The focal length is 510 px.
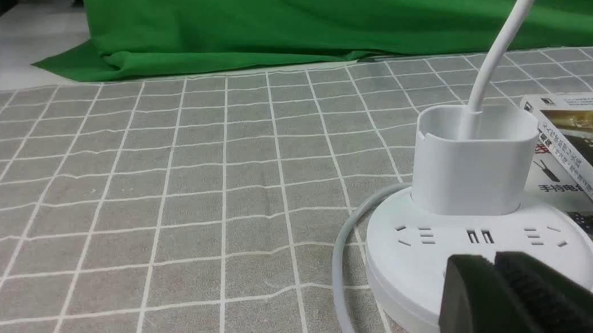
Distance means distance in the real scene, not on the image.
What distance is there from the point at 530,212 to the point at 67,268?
1.003 feet

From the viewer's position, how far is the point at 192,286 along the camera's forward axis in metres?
0.33

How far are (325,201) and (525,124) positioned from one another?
15.2 cm

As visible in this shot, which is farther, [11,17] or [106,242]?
[11,17]

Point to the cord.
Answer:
[339,269]

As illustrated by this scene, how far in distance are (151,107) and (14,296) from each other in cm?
26.3

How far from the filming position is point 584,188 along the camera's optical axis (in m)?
0.36

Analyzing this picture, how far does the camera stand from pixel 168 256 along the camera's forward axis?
351 millimetres

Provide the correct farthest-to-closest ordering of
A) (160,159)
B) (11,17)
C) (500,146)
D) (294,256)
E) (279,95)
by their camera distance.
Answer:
(11,17) → (279,95) → (160,159) → (294,256) → (500,146)

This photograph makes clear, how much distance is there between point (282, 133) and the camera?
487 millimetres

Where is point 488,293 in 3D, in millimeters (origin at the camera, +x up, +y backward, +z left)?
(-24, -98, -36)

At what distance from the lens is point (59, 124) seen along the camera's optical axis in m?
0.52

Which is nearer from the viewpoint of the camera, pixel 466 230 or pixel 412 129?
pixel 466 230

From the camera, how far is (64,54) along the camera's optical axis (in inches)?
26.21

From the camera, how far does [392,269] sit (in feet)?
0.96

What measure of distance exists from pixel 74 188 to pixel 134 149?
68 millimetres

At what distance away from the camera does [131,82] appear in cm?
59.7

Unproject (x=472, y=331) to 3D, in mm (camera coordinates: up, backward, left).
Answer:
(-30, -93, -32)
